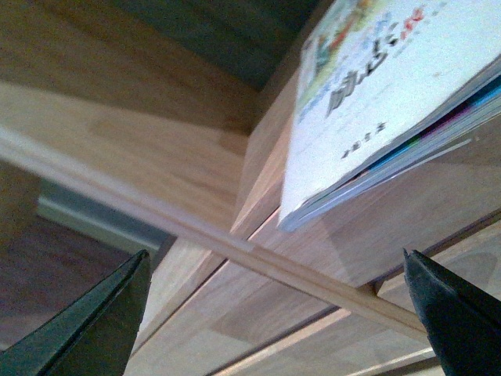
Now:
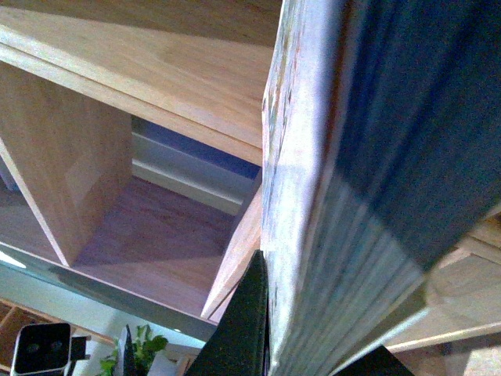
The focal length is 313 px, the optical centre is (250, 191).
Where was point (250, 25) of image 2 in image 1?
[180, 99]
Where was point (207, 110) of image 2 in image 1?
[136, 185]
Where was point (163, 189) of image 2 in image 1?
[74, 231]
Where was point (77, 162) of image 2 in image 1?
out of view
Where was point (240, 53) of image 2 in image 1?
[170, 127]
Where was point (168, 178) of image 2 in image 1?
[81, 220]
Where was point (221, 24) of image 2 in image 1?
[152, 97]
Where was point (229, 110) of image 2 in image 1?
[157, 185]
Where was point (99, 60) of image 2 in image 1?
[25, 130]
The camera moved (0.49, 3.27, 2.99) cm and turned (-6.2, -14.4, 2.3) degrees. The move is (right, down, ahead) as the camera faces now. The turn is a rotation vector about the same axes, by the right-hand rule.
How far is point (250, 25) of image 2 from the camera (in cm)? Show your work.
Match in image 1: (180, 99)
Lens distortion: small
Without the rotation = (180, 99) rotated by (6.2, 14.4, -2.3) degrees = (254, 65)
Disparity in y = 65 - 25 = 40 px
Pixels from centre = 65 - 191 = -126 px
Depth = (focal length * move down - pixels from centre * move ahead) / disparity = (313 * 3.27 - (-126) * 2.99) / 40 = (1023.51 - (-376.74)) / 40 = 1400.25 / 40 = 35.0 cm
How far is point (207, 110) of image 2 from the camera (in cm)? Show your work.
Match in image 1: (136, 185)
Lens distortion: small
Without the rotation = (136, 185) rotated by (6.2, 14.4, -2.3) degrees = (218, 155)
Disparity in y = 155 - 110 = 45 px
Pixels from centre = 155 - 191 = -36 px
Depth = (focal length * move down - pixels from centre * move ahead) / disparity = (313 * 3.27 - (-36) * 2.99) / 45 = (1023.51 - (-107.64)) / 45 = 1131.15 / 45 = 25.1 cm
